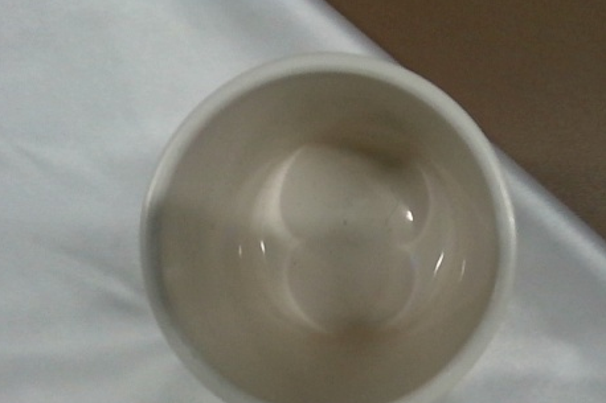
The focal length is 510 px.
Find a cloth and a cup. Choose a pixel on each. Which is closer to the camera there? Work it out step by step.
Cloth: at (95, 23), depth ≈ 26.8 cm
Cup: at (328, 223), depth ≈ 18.5 cm
Comparison: 18.5 < 26.8
Answer: cup
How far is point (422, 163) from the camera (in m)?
0.17
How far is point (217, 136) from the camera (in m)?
0.14
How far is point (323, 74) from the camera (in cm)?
13.2
